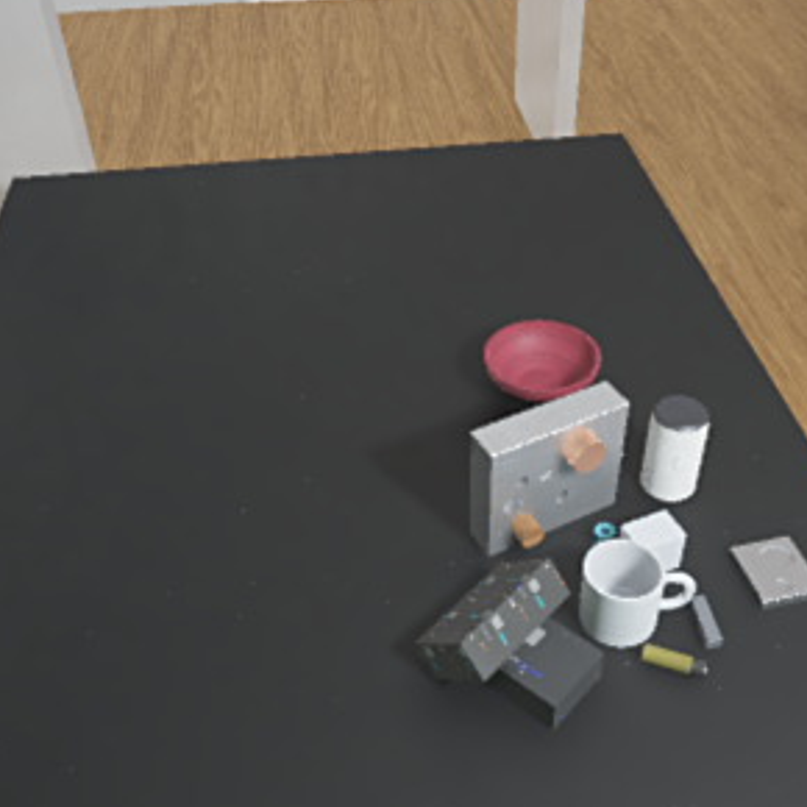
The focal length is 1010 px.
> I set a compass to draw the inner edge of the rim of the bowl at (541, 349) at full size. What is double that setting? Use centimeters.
15
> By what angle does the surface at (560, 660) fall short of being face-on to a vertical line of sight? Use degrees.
0
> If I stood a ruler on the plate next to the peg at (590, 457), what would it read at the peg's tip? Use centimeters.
3
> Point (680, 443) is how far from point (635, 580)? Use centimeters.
17
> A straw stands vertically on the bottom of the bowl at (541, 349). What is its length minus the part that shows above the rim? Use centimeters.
5
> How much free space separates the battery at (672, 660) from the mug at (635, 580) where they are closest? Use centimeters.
1
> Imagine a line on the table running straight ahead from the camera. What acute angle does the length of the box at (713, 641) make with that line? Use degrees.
4
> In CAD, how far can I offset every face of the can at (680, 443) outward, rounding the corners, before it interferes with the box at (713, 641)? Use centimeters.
15
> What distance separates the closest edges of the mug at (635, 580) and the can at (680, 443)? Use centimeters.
15
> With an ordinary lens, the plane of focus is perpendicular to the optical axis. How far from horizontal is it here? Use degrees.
50
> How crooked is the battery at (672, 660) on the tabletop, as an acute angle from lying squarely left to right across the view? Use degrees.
22
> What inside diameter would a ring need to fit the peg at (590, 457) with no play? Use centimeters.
4
